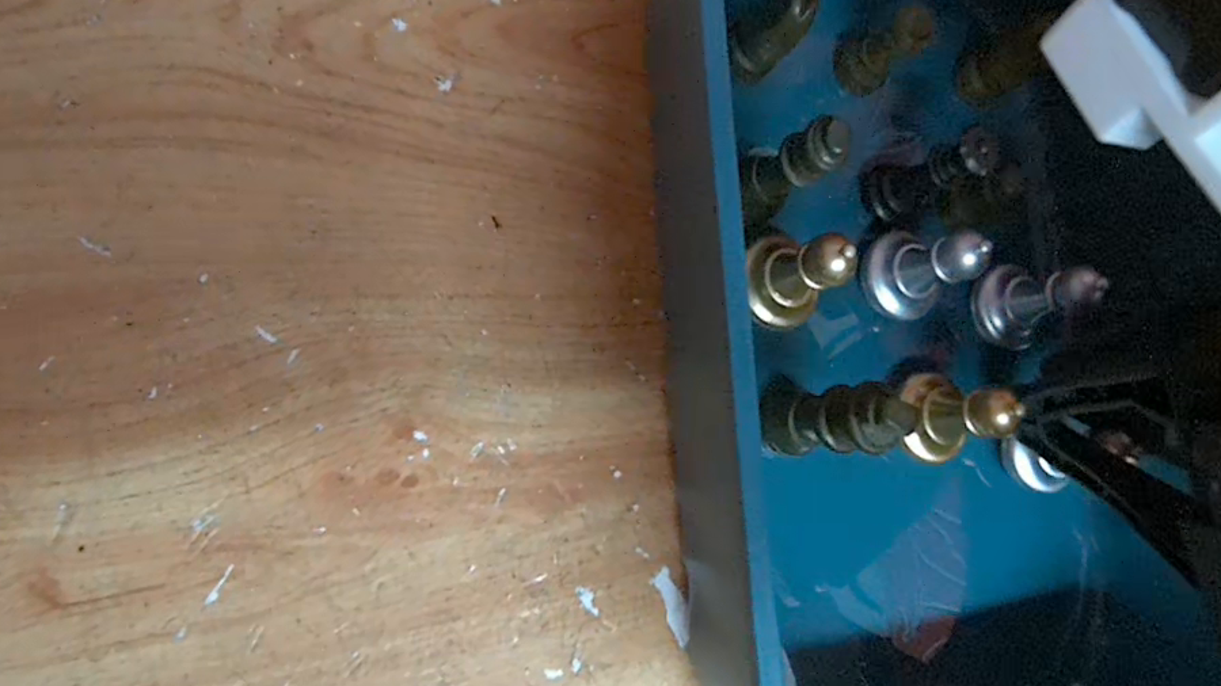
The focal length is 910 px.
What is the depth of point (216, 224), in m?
0.212
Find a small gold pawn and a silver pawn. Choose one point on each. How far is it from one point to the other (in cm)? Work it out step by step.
Small gold pawn: pixel (862, 61), depth ≈ 27.2 cm
Silver pawn: pixel (1015, 298), depth ≈ 27.7 cm
Offset in the image plane ≈ 8.1 cm
Depth offset = 27.7 − 27.2 = 0.5 cm
Total distance = √(offset in the image plane² + depth offset²) = √(8.1² + 0.5²) = 8.1 cm
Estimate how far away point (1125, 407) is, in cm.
22.4
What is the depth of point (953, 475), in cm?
27.3
